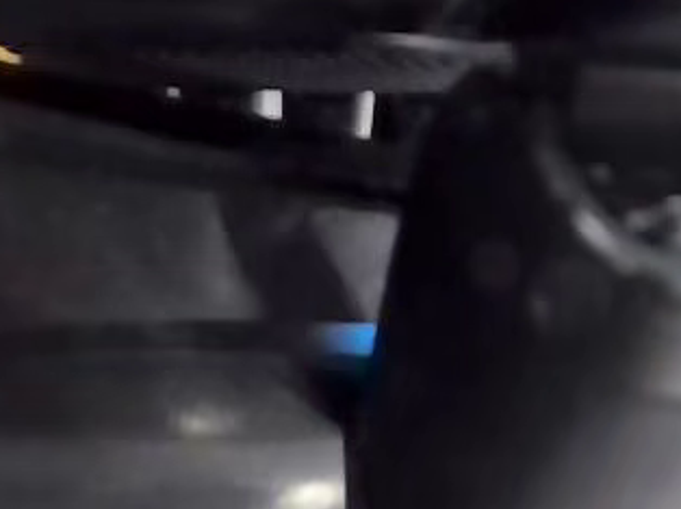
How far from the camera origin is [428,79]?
73 mm

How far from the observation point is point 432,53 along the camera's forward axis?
6.6cm

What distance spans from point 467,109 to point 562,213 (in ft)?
0.04

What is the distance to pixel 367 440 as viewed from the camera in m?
0.07

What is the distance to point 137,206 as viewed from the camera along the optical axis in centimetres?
8.0

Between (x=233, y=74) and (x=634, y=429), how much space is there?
5.5 centimetres

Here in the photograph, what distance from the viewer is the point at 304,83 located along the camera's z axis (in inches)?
3.19

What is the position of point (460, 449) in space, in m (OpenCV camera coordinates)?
(0.011, 0.018, 0.062)

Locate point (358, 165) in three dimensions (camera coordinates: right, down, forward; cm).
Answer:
(0.2, -1.2, 8.5)

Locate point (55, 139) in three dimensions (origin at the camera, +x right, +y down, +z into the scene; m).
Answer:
(-0.035, -0.014, 0.077)

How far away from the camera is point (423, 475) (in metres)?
0.07

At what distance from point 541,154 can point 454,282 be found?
0.043ft

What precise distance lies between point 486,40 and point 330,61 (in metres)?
0.02

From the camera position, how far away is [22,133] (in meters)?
0.08

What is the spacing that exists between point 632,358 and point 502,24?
0.03 metres

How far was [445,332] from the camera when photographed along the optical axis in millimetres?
60

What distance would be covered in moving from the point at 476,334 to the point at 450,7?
0.03m

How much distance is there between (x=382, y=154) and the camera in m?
0.09
